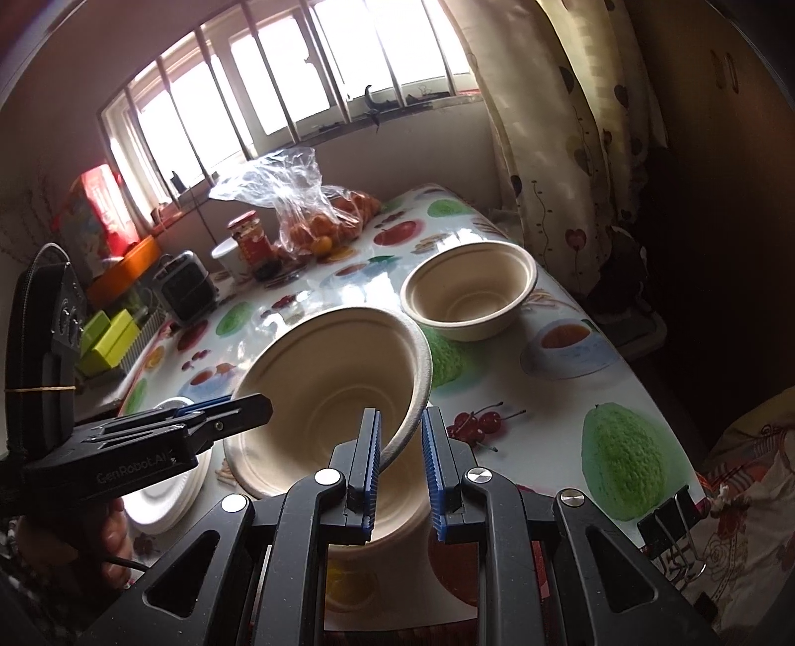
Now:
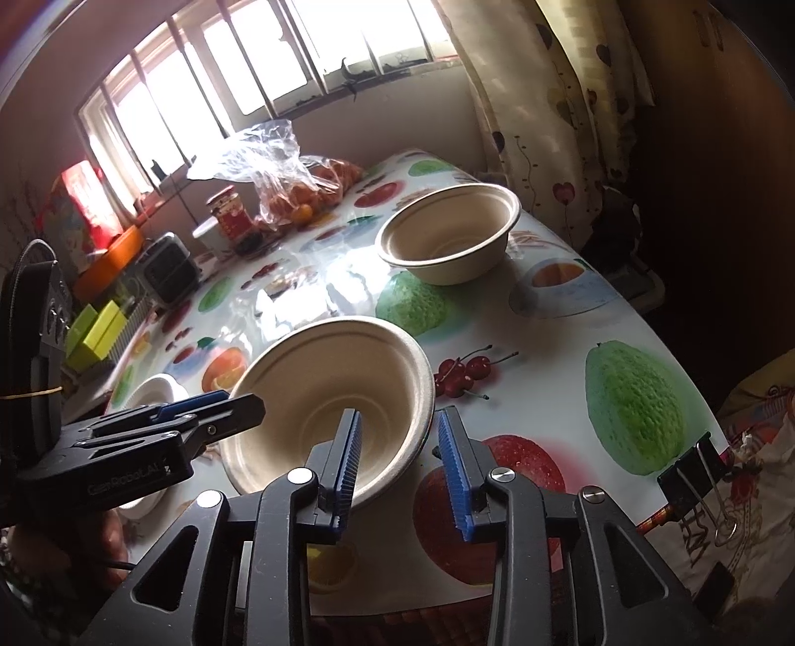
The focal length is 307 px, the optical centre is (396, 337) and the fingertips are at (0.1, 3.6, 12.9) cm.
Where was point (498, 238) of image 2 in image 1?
[516, 305]
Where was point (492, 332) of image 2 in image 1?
[503, 389]
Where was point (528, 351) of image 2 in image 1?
[535, 409]
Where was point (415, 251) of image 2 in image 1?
[435, 303]
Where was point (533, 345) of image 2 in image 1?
[539, 404]
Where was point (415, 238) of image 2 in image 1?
[435, 290]
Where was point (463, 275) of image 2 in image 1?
[480, 333]
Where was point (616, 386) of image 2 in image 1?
[608, 444]
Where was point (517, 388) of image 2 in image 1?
[522, 443]
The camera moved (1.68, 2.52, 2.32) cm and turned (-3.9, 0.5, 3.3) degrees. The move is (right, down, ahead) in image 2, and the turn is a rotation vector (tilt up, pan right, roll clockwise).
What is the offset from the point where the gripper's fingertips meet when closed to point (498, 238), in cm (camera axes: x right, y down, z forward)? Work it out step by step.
Match in image 1: (516, 305)
Lens distortion: too large to triangulate
Estimated depth ≈ 20.2 cm
Right of the camera ≈ 7.3 cm
Down from the camera ≈ -7.1 cm
Offset = (right, down, depth) − fingertips = (7.3, -7.1, 20.2) − (0.1, 3.6, 12.9) = (7.2, -10.7, 7.3) cm
Would the fingertips close on that exact spot? no
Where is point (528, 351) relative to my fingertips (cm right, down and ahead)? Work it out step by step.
Match in image 1: (535, 409)
Lens distortion: too large to triangulate
Estimated depth ≈ 19.2 cm
Right of the camera ≈ 8.9 cm
Down from the camera ≈ 0.9 cm
Offset = (right, down, depth) − fingertips = (8.9, 0.9, 19.2) − (0.1, 3.6, 12.9) = (8.8, -2.7, 6.3) cm
Would the fingertips close on that exact spot? no
